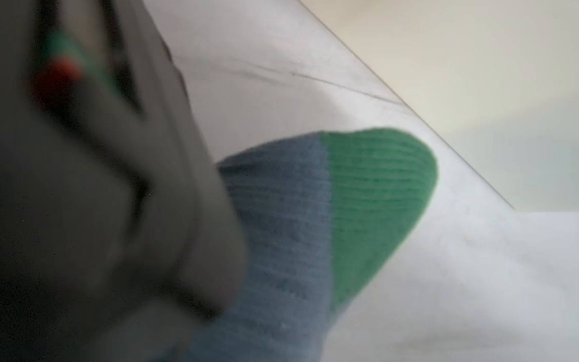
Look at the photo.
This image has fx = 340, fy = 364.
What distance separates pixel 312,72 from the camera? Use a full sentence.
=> The photo places pixel 312,72 at a depth of 16 cm.
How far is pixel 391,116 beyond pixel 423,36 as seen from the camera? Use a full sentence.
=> With pixel 423,36 set to zero depth, pixel 391,116 sits at 3 cm.
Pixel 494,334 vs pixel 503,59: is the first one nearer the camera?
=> no
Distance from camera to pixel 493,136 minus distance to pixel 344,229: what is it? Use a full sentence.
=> Along the optical axis, pixel 493,136 is offset behind pixel 344,229 by 9 cm.
